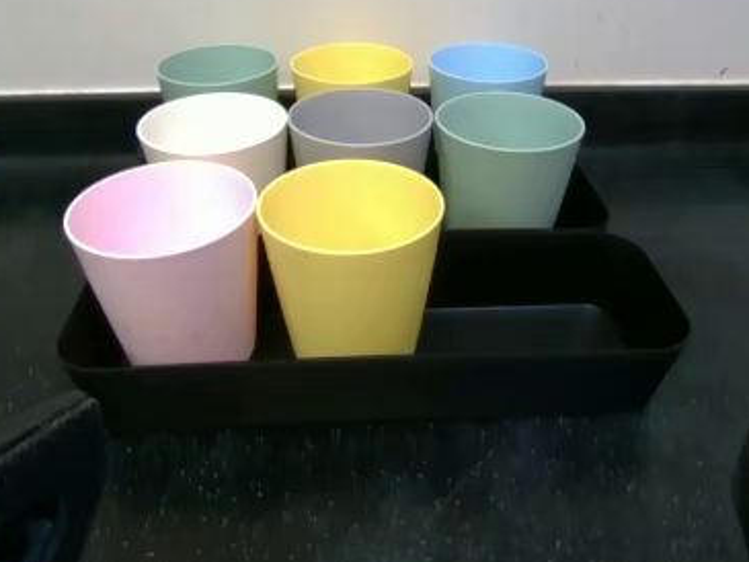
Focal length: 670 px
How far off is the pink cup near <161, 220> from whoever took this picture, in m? 0.289 metres, roughly.
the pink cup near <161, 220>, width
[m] roughly 0.063 metres
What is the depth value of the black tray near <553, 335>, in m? It's 0.328 metres away.
